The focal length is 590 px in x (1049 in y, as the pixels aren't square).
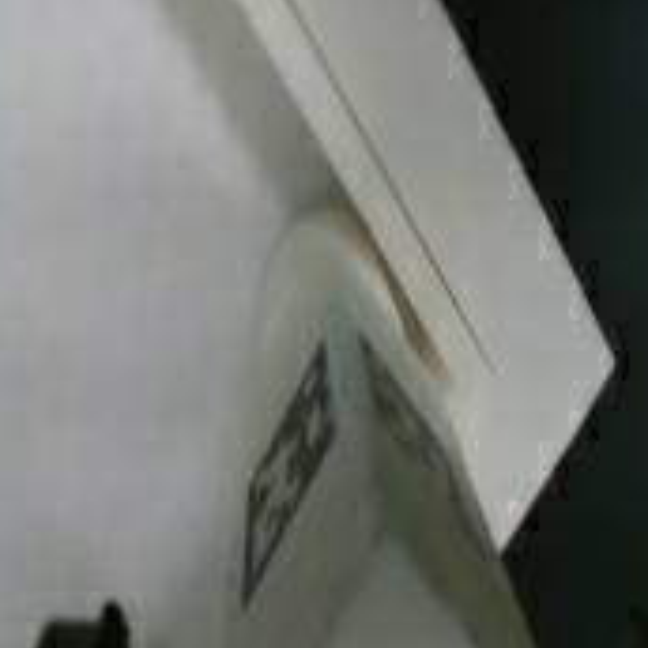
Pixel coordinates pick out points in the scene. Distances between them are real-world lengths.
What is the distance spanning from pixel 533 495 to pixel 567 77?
6.0 cm

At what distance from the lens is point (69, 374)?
0.149 meters

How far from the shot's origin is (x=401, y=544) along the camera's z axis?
5.9cm

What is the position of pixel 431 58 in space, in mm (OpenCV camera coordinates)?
(21, -30, 118)

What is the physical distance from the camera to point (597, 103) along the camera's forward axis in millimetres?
151

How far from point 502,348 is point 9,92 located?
115 millimetres

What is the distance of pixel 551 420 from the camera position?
0.135 m

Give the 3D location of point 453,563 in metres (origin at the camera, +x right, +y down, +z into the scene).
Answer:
(0.015, 0.016, 0.070)

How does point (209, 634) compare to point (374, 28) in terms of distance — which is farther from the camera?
point (209, 634)

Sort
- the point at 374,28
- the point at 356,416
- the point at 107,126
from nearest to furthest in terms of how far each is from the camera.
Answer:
the point at 356,416 < the point at 374,28 < the point at 107,126

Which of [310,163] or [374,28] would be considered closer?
[374,28]

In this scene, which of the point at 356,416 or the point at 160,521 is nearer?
the point at 356,416

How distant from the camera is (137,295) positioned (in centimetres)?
14.7

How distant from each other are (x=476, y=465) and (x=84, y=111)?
10.1cm

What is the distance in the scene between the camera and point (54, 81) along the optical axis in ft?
0.450

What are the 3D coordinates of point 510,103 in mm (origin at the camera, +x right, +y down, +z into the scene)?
(47, -31, 149)

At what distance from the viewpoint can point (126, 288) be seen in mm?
147

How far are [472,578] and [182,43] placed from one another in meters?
0.098

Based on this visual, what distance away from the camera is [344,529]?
65 mm

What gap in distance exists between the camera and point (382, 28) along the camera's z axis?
4.59 inches

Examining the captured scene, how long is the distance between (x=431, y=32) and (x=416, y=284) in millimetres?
29

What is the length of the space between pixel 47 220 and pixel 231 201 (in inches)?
1.70

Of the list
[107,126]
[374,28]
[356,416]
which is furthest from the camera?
[107,126]
